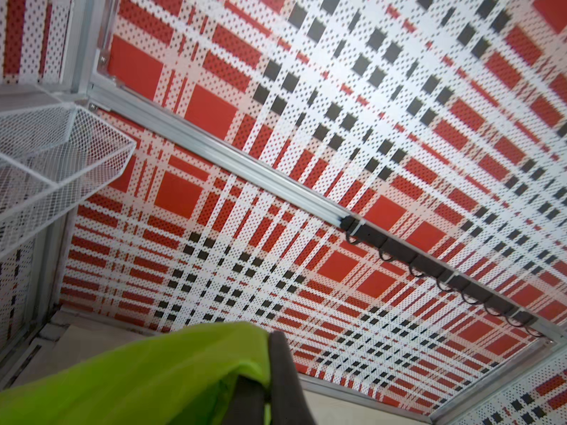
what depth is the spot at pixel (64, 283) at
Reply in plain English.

The spot at pixel (64, 283) is at a depth of 46.4 cm.

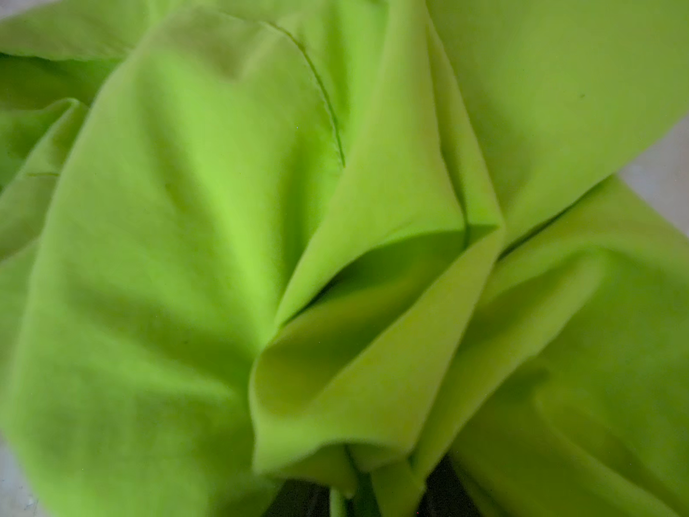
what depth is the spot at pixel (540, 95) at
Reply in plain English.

The spot at pixel (540, 95) is at a depth of 8.9 cm.

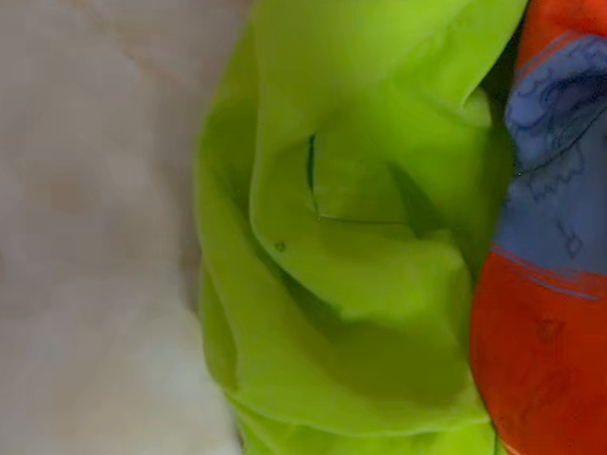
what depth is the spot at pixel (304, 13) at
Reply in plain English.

The spot at pixel (304, 13) is at a depth of 12.7 cm.

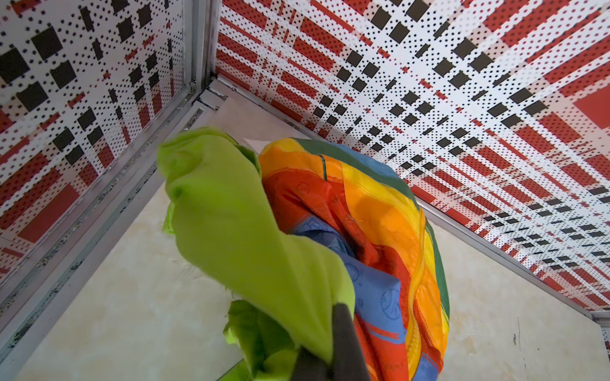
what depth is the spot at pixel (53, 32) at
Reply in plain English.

The spot at pixel (53, 32) is at a depth of 22.0 cm.

